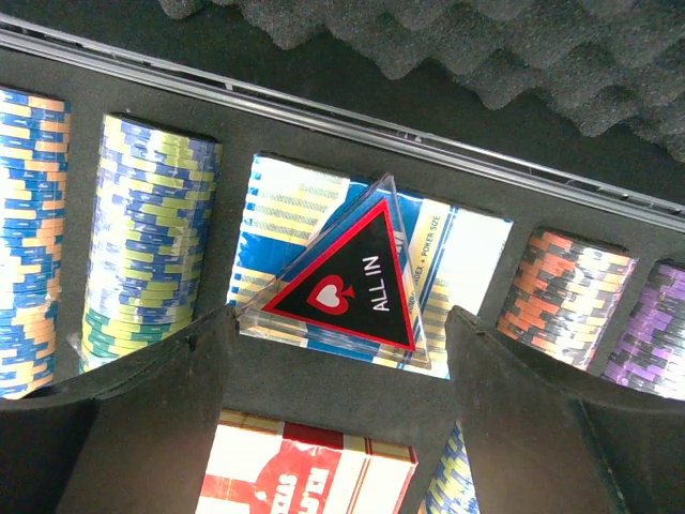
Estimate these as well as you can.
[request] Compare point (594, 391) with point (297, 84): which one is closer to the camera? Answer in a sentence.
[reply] Of point (297, 84) and point (594, 391), the one nearer the lens is point (594, 391).
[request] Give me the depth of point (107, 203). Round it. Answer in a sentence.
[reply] Looking through the camera, point (107, 203) is about 0.13 metres away.
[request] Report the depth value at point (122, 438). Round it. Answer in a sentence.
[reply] The z-distance from the camera to point (122, 438) is 0.07 metres.
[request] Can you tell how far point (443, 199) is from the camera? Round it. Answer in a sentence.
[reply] Along the camera's viewing axis, point (443, 199) is 0.14 metres out.
